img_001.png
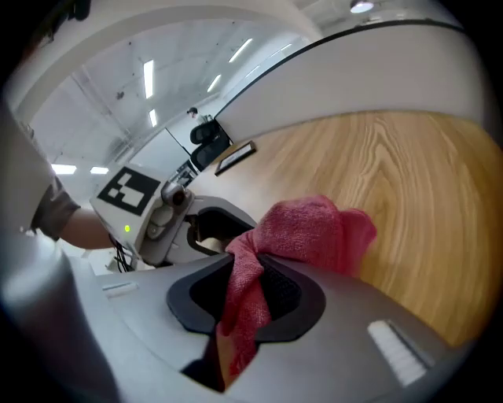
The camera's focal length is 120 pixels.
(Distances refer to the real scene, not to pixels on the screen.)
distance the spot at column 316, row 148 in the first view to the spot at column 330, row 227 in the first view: 22.8 centimeters
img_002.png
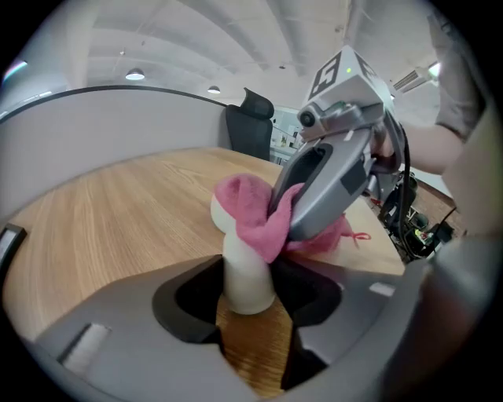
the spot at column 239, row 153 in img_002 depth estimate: 56.9 centimeters
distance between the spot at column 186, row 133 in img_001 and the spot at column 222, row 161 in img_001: 582.1 centimeters
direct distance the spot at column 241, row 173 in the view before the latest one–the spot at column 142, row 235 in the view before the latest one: 32.0 centimeters
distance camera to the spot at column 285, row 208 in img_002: 8.1 centimeters
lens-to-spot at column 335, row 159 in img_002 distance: 7.0 centimeters
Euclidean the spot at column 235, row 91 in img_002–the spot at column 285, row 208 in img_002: 614.0 centimeters
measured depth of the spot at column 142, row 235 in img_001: 9.6 centimeters
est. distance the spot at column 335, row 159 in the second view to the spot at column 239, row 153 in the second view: 54.6 centimeters
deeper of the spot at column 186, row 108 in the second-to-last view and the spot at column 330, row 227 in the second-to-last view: The spot at column 186, row 108 in the second-to-last view
